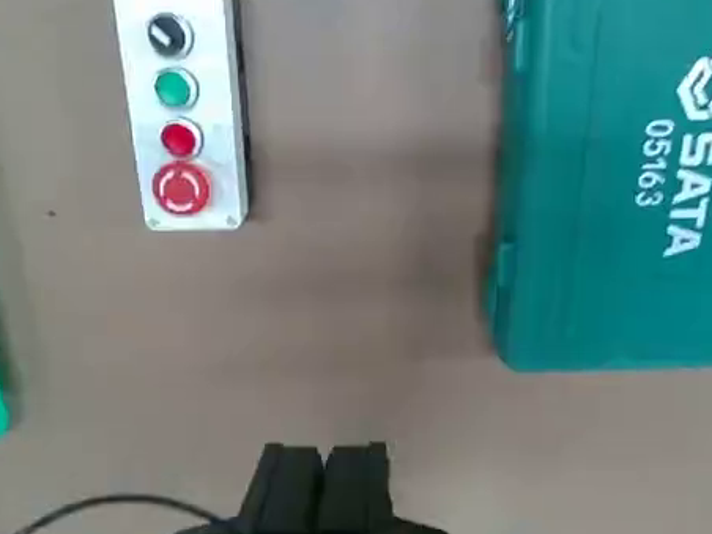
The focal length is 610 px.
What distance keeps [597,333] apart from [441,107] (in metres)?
0.217

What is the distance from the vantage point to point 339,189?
1.673 feet

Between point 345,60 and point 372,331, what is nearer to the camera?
point 345,60

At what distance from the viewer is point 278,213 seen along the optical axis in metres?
0.517

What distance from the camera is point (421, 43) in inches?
18.49

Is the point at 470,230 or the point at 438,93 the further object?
the point at 470,230

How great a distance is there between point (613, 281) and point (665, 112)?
0.126 metres

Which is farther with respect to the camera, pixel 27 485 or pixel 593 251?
pixel 27 485

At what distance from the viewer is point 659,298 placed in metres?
0.465

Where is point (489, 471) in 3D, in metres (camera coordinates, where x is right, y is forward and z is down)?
(0.136, 0.615, 0.210)

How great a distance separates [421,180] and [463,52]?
104mm

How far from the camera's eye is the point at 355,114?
488 millimetres

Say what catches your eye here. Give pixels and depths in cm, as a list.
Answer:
- big red stop button (181,189): 42.4 cm

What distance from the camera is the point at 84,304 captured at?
1.797ft

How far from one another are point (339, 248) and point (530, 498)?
340mm

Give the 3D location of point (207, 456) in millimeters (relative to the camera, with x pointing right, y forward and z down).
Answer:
(-149, 607, 190)

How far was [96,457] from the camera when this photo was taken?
60.7 cm

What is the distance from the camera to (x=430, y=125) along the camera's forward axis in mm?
491
